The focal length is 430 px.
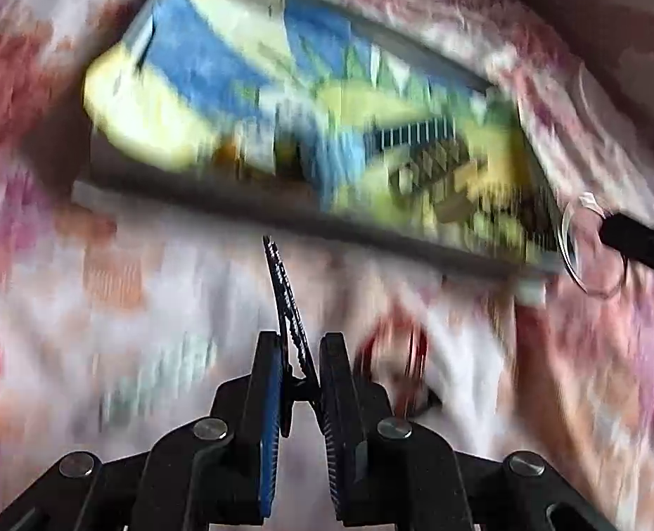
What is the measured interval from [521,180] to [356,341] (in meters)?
0.26

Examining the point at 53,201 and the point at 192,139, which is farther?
the point at 192,139

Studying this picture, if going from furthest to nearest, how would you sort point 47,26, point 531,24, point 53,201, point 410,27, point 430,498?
point 531,24 > point 410,27 > point 47,26 > point 53,201 > point 430,498

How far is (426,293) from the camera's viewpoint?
25.6 centimetres

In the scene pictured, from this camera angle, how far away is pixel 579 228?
0.36 metres

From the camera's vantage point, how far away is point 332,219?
22.7 centimetres

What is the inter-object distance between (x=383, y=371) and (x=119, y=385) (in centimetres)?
12.3

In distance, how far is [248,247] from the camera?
0.21m

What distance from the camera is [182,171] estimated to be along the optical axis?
0.632ft

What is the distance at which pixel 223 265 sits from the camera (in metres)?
0.20

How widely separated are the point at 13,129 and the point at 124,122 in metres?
0.08

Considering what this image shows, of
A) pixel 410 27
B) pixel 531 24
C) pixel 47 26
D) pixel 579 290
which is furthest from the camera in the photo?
pixel 531 24

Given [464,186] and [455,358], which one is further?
[464,186]

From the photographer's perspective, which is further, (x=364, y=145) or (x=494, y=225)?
(x=494, y=225)

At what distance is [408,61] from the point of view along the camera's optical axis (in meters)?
0.40

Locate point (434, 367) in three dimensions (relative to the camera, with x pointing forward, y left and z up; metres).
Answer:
(0.225, -0.058, -0.055)

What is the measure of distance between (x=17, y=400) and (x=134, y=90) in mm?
176

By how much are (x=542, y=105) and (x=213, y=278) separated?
2.270ft

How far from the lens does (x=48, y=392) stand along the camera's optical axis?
129mm

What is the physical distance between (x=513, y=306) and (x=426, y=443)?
0.26 m

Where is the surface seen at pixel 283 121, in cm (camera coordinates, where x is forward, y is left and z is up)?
(27.9, 2.9, 9.7)

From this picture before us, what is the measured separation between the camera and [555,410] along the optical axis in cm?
22.5

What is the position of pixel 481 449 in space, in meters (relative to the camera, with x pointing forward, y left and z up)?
(0.204, -0.082, -0.097)
